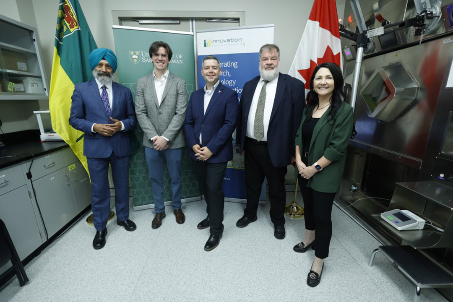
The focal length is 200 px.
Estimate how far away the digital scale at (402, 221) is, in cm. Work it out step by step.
Edges: (380, 216), (425, 222)
True size ≈ 34.5 cm
Apparent size = √((425 − 380)² + (222 − 216)²) = 45 px
Depth = focal length × true size / apparent size = 200 × 34.5 / 45 = 153.3 cm
